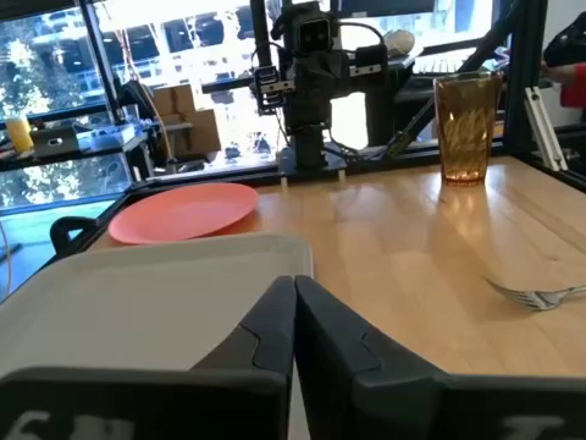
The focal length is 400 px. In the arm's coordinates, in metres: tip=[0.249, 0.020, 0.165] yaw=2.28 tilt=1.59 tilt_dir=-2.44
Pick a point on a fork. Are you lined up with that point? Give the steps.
Fork: pixel (540, 300)
Going straight down, the gripper lands: below the image
Error right in the image ≈ 0.222 m
Error up in the image ≈ 0.206 m
Image right, in the arm's axes = (cos(yaw), sin(yaw)) = (cos(2.28), sin(2.28)) = (-0.651, 0.759)
Image up, in the arm's axes = (-sin(yaw), cos(yaw)) = (-0.759, -0.651)
Move = error right × image right + error up × image up = 0.222 × (-0.651, 0.759) + 0.206 × (-0.759, -0.651) = (-0.301, 0.034) m
New position = tip + move = (0.249, 0.020) + (-0.301, 0.034) = (-0.052, 0.054) m
Length of the move = √((-0.301)² + 0.034²) = 0.303 m
Lined up (within 0.02 m)? 0.303 ≥ 0.02, so no
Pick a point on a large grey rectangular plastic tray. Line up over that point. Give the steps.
Large grey rectangular plastic tray: pixel (133, 307)
Going straight down, the gripper lands: below the image
Error right in the image ≈ -0.168 m
Error up in the image ≈ 0.288 m
Image right, in the arm's axes = (cos(yaw), sin(yaw)) = (cos(2.28), sin(2.28)) = (-0.651, 0.759)
Image up, in the arm's axes = (-sin(yaw), cos(yaw)) = (-0.759, -0.651)
Move = error right × image right + error up × image up = -0.168 × (-0.651, 0.759) + 0.288 × (-0.759, -0.651) = (-0.109, -0.315) m
New position = tip + move = (0.249, 0.020) + (-0.109, -0.315) = (0.140, -0.295) m
Length of the move = √((-0.109)² + (-0.315)²) = 0.333 m
Lined up to begin with (within 0.02 m)? 0.333 ≥ 0.02, so no
